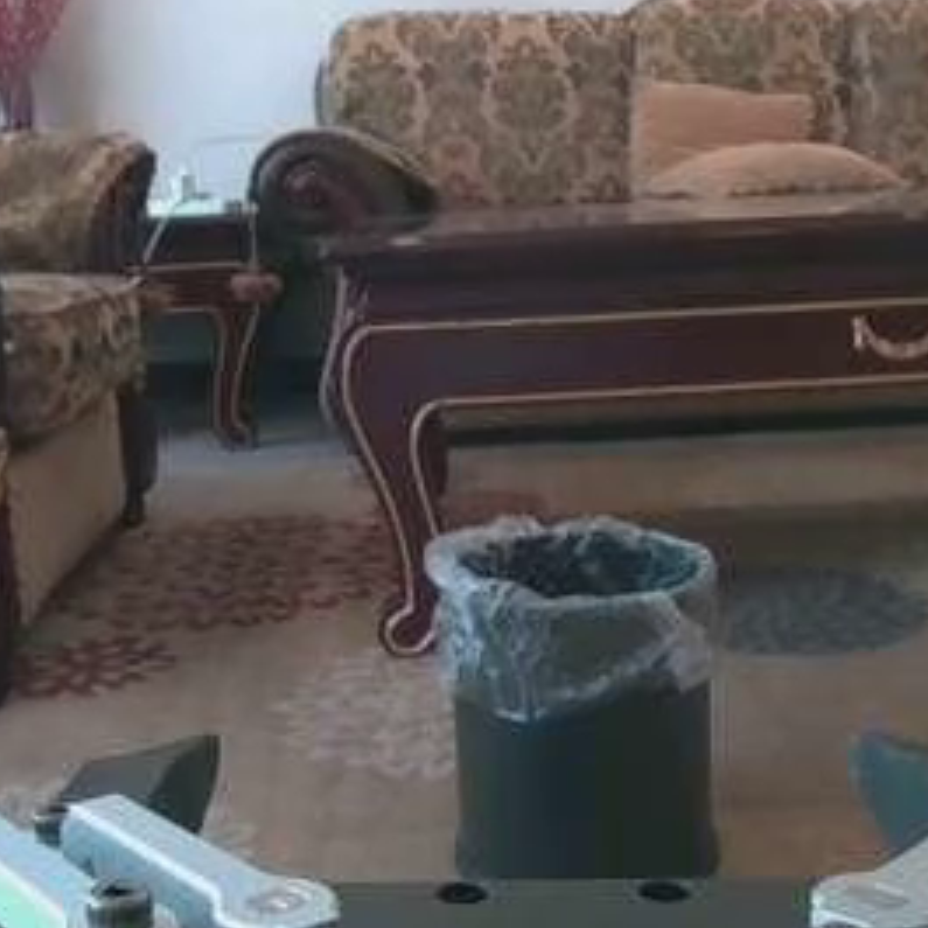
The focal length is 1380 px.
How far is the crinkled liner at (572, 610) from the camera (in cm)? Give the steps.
Actual size ≈ 22.5 cm
Opposite edges: (439, 632), (715, 588)
Apparent size = sqrt((715 - 439)^2 + (632 - 588)^2) = 279 px
Depth = focal length * actual size / apparent size = 1380 * 22.5 / 279 = 111.3 cm
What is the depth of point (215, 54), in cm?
367.1
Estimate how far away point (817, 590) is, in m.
1.90
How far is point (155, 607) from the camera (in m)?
1.97
